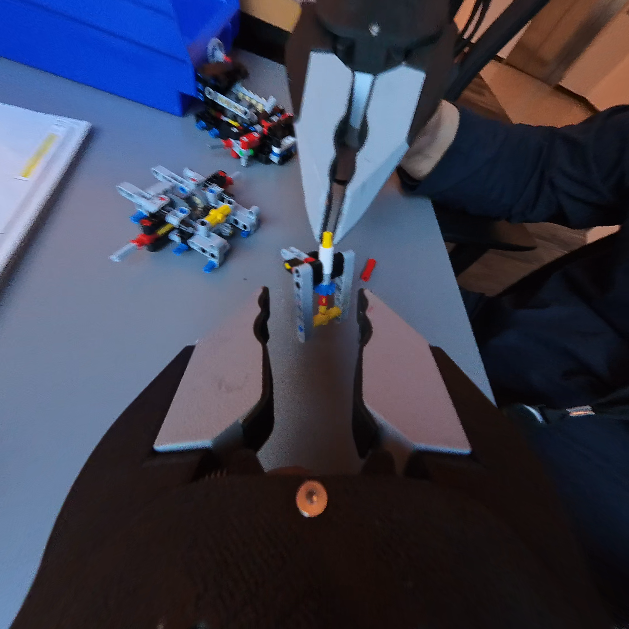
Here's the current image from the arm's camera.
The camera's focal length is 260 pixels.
Operator: Depth to point (374, 383), please.
A: 4 centimeters B: 8 centimeters
Robot: B: 8 centimeters
Operator: Tell me the distance from the viewpoint to point (523, 528).
A: 1 centimeter B: 5 centimeters C: 3 centimeters D: 9 centimeters
Robot: B: 5 centimeters
Operator: At what distance from the camera does point (7, 132) appear?
A: 10 centimeters B: 5 centimeters C: 20 centimeters D: 41 centimeters
Robot: C: 20 centimeters
Operator: I'd like the distance from the camera to point (616, 381).
A: 22 centimeters B: 38 centimeters
Robot: A: 22 centimeters
Operator: Straight-line distance, point (523, 528) to point (458, 334)?
A: 10 centimeters B: 21 centimeters
Robot: B: 21 centimeters
